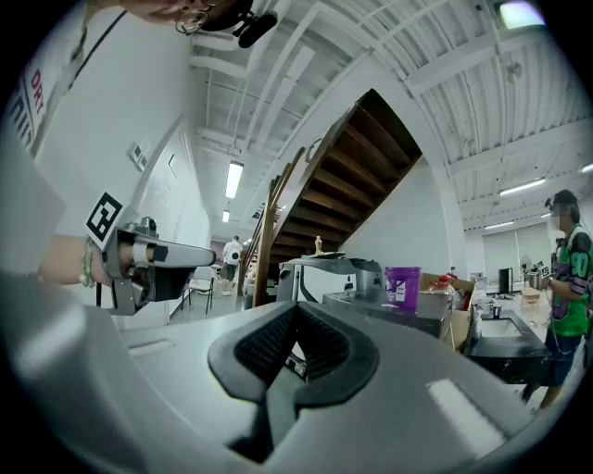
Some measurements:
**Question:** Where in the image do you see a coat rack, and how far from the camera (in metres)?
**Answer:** Not in this picture

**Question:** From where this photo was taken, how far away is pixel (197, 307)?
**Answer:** 2.03 m

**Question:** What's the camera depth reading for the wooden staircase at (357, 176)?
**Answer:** 1.55 m

